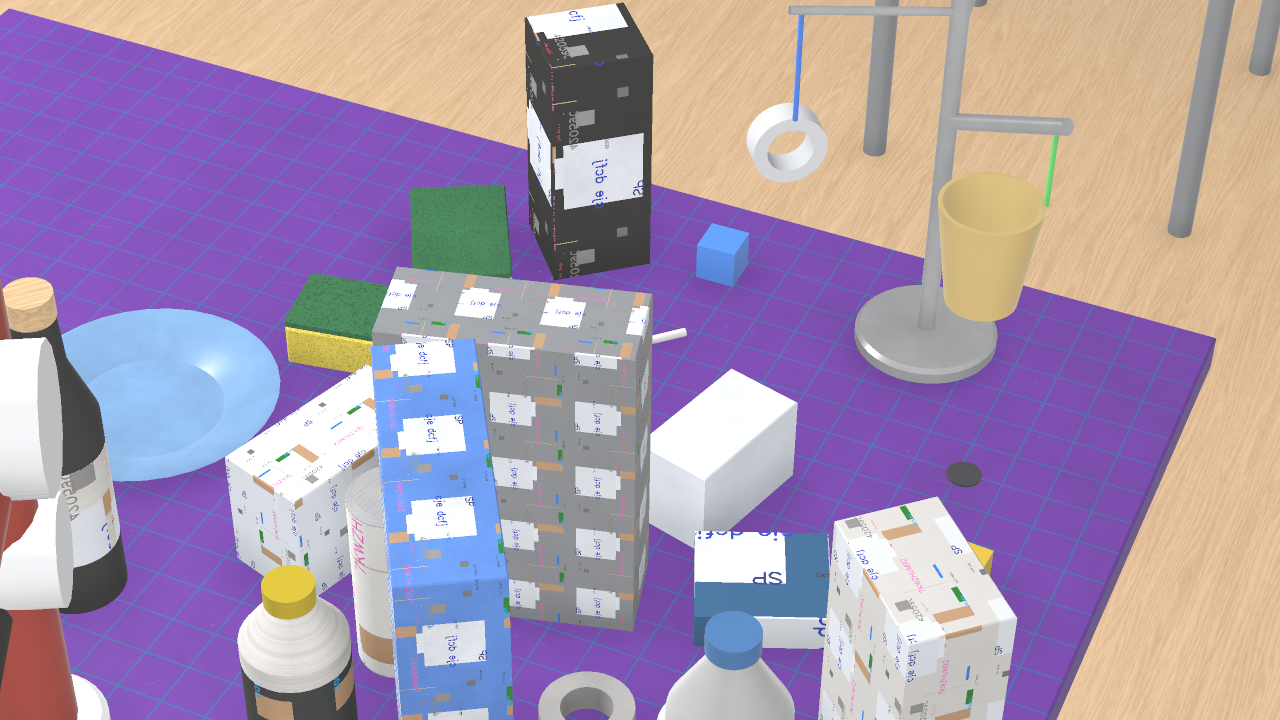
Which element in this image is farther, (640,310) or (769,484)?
(769,484)

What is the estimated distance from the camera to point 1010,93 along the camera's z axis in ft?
10.32

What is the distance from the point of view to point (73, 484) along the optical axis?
4.921 feet

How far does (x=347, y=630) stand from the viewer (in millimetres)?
1424

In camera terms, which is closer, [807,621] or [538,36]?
[807,621]

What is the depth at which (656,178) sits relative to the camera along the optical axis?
3.00m

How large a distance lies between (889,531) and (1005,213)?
34.6cm

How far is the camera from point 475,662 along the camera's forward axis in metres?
1.24

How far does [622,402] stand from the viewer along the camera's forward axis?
4.721ft

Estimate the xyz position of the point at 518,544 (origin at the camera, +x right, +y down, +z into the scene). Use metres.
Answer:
(-0.074, 0.112, 1.525)

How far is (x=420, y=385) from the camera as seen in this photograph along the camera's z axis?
1312 millimetres

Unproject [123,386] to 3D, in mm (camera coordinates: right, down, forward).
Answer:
(-356, 18, 1728)

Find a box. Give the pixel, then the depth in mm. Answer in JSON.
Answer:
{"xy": [720, 457], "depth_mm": 1587}

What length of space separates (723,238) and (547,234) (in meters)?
0.13

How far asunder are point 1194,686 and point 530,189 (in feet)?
2.98

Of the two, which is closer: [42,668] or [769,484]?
[42,668]

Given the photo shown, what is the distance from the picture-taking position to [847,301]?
5.958 ft

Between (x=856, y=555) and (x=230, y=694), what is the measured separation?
403mm
